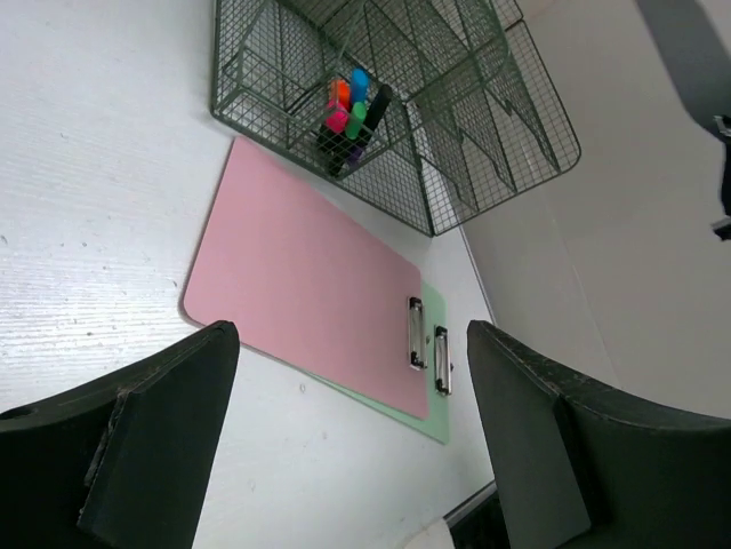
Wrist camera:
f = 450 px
Of pixel x=448, y=360 and pixel x=202, y=223, the camera is closer to pixel x=202, y=223.
The real-world distance between pixel x=64, y=343 and pixel x=339, y=500 is approximately 24.5 cm.
Depth-wise, of pixel x=615, y=447 and pixel x=64, y=343, the nearer is pixel x=615, y=447.
Of pixel x=514, y=415 and pixel x=339, y=500, the one in front from the camera's view is pixel x=514, y=415.
